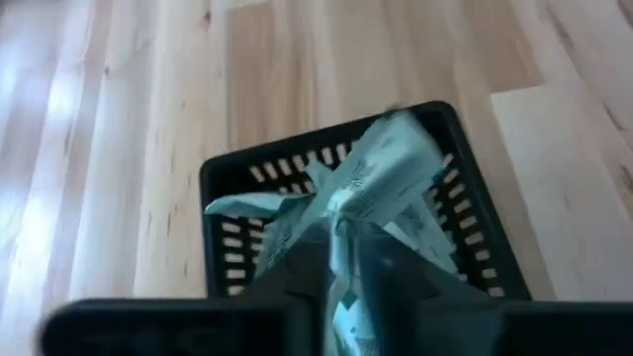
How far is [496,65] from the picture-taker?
0.639 feet

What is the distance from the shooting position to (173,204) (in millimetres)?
200

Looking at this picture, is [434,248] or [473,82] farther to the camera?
[473,82]

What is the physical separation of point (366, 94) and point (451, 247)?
11.2 centimetres

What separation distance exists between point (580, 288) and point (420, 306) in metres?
0.135

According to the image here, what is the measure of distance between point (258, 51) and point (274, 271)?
0.196m

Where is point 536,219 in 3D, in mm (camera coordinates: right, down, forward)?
(111, 20, 162)

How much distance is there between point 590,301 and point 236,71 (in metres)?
0.241

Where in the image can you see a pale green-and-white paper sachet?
(381, 178)

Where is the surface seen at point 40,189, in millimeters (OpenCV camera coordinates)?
(-195, 6, 221)

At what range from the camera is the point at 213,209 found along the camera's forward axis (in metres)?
0.130

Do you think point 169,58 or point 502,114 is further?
point 169,58

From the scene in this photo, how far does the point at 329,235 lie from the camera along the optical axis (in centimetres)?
9.9

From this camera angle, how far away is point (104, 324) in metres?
0.037

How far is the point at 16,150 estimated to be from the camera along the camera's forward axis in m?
0.237

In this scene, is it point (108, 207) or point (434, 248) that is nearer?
point (434, 248)

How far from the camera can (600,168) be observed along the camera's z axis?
0.541 feet

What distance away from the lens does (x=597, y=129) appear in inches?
6.76
